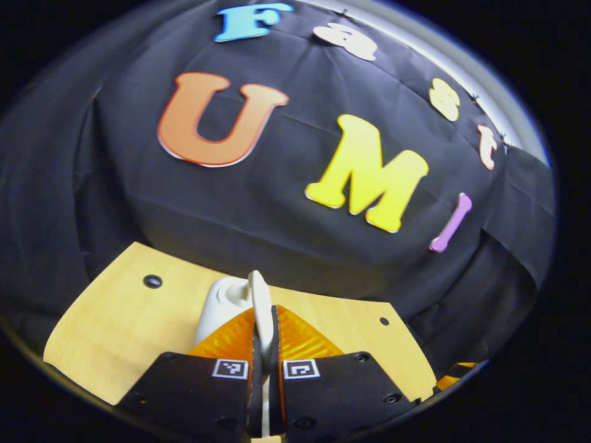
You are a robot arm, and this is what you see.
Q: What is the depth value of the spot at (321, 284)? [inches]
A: Roughly 24.3 in.
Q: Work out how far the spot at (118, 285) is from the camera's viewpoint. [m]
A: Roughly 0.283 m.
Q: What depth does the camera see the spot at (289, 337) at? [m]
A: Roughly 0.089 m.
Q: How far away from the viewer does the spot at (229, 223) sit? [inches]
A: Roughly 18.5 in.
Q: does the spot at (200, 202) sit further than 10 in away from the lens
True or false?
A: True.
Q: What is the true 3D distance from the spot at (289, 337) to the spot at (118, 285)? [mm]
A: Roughly 451 mm.
